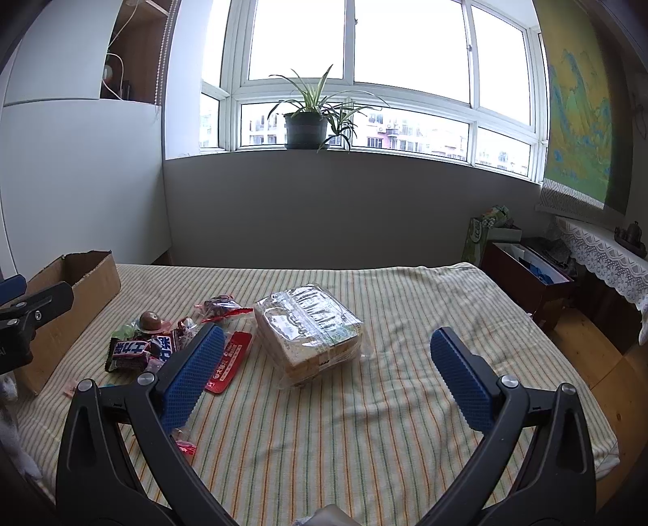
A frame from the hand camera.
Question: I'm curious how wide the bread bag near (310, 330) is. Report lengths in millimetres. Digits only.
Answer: 86

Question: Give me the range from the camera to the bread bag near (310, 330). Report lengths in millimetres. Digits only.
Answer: 213

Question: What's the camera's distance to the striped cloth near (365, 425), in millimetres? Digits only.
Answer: 157

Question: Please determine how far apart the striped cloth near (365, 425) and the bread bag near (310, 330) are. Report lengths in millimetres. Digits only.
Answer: 95

